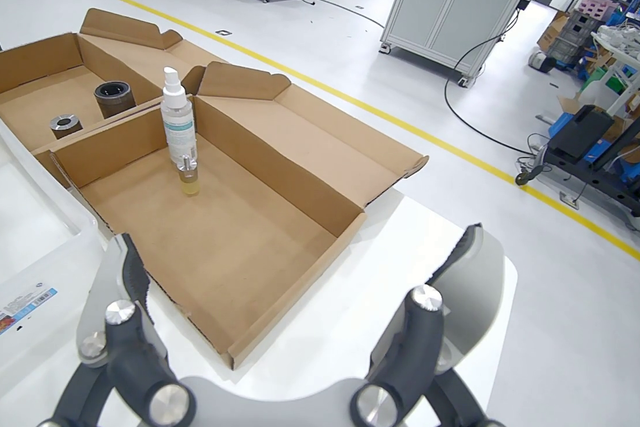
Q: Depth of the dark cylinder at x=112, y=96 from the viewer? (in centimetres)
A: 39.7
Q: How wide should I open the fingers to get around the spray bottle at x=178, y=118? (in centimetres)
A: 4.0
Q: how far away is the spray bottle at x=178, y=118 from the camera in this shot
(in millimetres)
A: 361
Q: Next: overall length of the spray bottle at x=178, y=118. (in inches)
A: 5.4
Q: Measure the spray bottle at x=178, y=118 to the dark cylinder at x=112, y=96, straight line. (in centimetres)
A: 12.6
